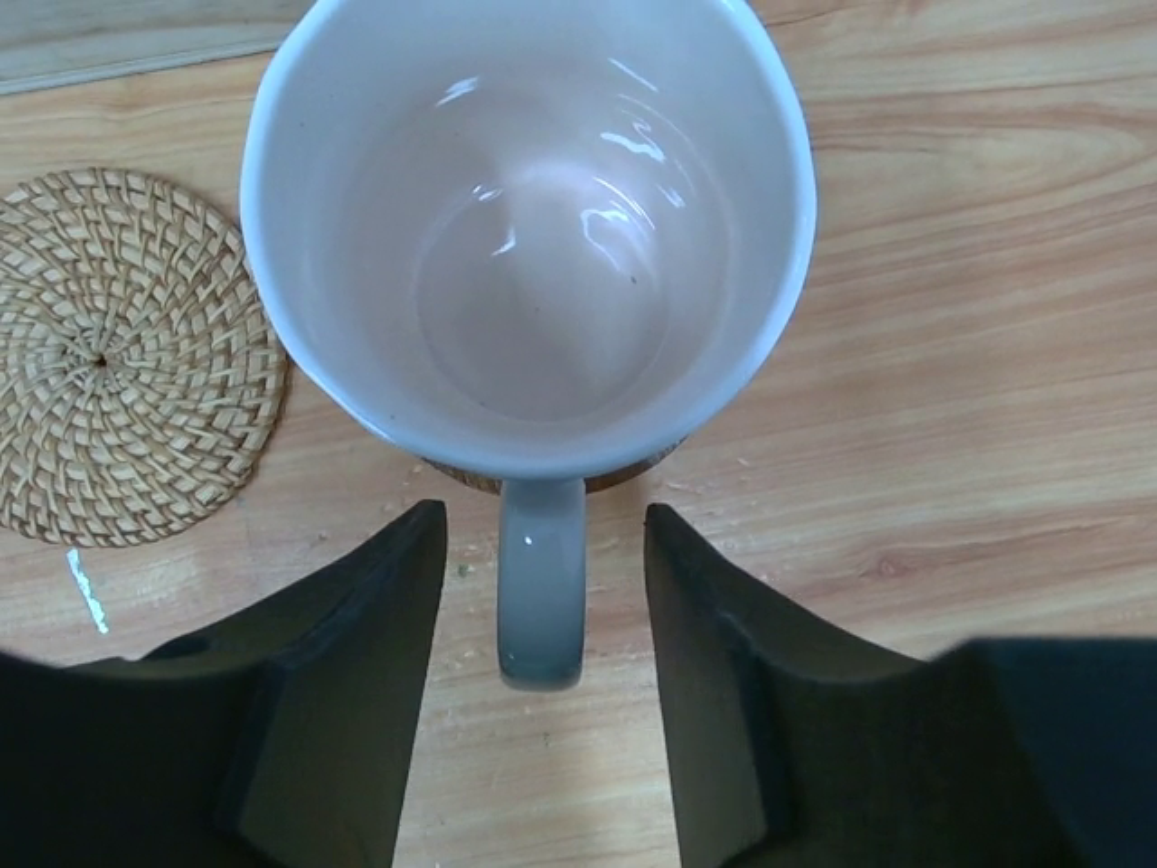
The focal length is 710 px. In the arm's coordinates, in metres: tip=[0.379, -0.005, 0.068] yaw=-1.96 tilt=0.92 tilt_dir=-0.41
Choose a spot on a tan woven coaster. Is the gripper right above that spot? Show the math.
Tan woven coaster: at (141, 360)
Where the gripper would land: (542, 521)
Error right in the picture ≈ -0.113 m
Error up in the picture ≈ 0.041 m
Picture right, in the arm's axes = (cos(yaw), sin(yaw)) = (cos(-1.96), sin(-1.96)) = (-0.379, -0.925)
Picture up, in the arm's axes = (-sin(yaw), cos(yaw)) = (0.925, -0.379)
Move = error right · picture right + error up · picture up = -0.113 · (-0.379, -0.925) + 0.041 · (0.925, -0.379) = (0.081, 0.089) m
Target = tip + move = (0.379, -0.005) + (0.081, 0.089) = (0.460, 0.084) m
Distance to move = √(0.081² + 0.089²) = 0.120 m
Lined up (within 0.02 m)? 0.120 ≥ 0.02, so no
